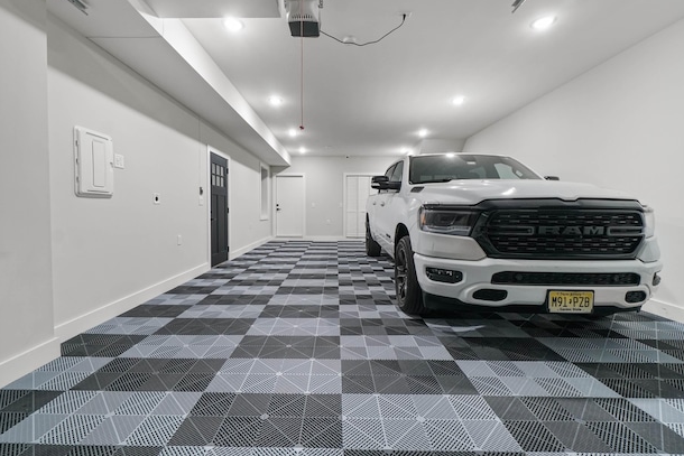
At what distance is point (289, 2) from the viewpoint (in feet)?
7.17

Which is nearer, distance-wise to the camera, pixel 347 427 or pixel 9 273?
pixel 347 427

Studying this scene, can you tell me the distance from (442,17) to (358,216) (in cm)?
701

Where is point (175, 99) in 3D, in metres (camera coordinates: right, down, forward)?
(-2.17, -1.68, 3.58)

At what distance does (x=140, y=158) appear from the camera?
2896 millimetres

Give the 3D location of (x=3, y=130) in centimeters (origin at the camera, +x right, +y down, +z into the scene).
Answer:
(-180, -52, 145)

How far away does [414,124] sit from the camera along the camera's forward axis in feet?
19.4

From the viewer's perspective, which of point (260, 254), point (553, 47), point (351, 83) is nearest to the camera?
point (553, 47)

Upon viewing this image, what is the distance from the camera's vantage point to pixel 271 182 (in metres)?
9.26

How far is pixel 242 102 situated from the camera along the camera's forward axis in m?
4.40

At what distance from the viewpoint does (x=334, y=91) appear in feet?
13.7

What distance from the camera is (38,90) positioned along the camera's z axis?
5.32ft

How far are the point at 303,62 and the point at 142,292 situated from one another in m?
3.12

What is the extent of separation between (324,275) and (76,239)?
8.85 feet

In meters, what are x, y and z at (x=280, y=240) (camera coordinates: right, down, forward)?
(-2.01, 0.39, 9.12)

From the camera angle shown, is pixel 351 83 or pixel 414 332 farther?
pixel 351 83

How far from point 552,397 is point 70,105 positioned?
3.59 m

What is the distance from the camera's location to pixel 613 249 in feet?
5.56

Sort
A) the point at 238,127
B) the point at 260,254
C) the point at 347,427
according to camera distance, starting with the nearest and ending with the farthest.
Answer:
the point at 347,427
the point at 238,127
the point at 260,254

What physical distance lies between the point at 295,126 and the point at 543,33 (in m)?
4.40

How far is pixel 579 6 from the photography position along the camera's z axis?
7.89 ft

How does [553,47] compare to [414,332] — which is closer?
[414,332]

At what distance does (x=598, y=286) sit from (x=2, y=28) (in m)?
3.55
